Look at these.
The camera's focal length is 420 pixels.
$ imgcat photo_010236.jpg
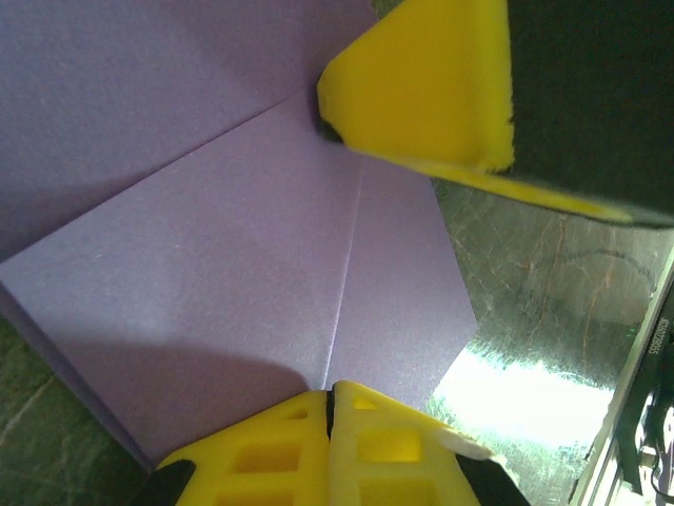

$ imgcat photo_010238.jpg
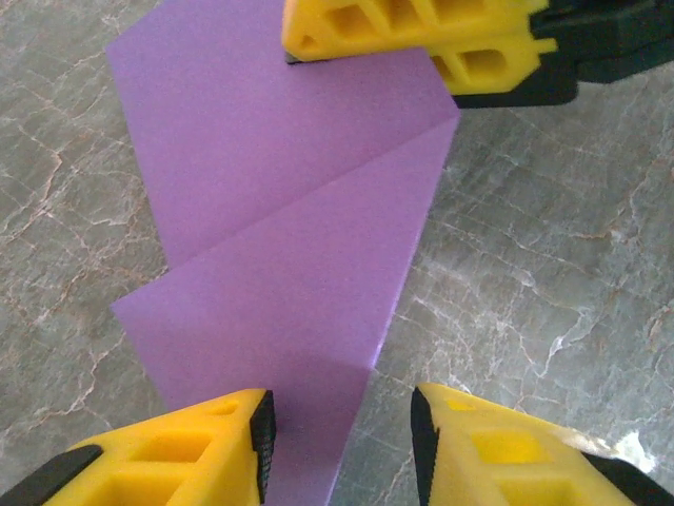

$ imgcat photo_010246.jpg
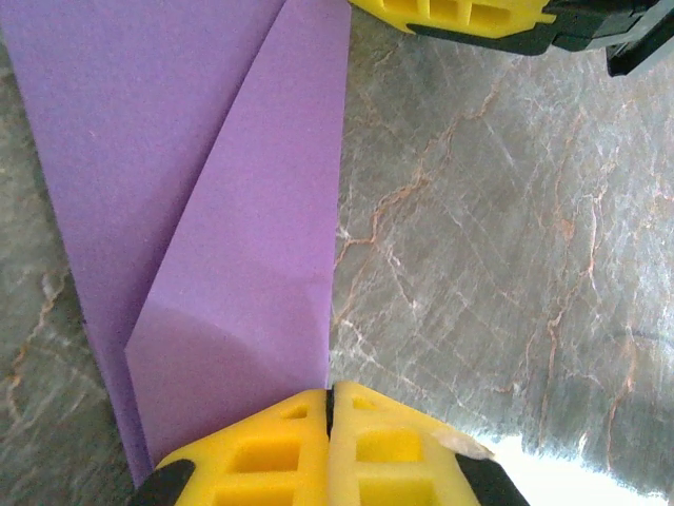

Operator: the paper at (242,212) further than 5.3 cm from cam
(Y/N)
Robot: Y
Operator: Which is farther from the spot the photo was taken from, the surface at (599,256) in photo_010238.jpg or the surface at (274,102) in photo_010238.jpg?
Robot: surface at (599,256) in photo_010238.jpg
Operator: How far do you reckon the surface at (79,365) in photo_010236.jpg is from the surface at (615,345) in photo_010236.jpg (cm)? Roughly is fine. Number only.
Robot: 30
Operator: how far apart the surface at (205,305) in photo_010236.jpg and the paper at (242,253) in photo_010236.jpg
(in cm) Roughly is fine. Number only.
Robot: 1
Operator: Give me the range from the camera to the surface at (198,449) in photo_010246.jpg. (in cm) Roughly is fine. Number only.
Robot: 7
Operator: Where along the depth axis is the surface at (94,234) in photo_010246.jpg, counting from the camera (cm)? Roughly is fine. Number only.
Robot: 7
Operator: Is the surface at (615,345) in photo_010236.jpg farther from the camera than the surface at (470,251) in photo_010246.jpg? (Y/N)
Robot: Y
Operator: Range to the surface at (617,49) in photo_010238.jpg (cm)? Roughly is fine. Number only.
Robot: 7
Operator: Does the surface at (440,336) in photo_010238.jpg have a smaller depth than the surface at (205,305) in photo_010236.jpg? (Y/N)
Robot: N
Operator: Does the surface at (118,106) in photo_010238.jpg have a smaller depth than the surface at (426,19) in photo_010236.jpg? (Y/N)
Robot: N
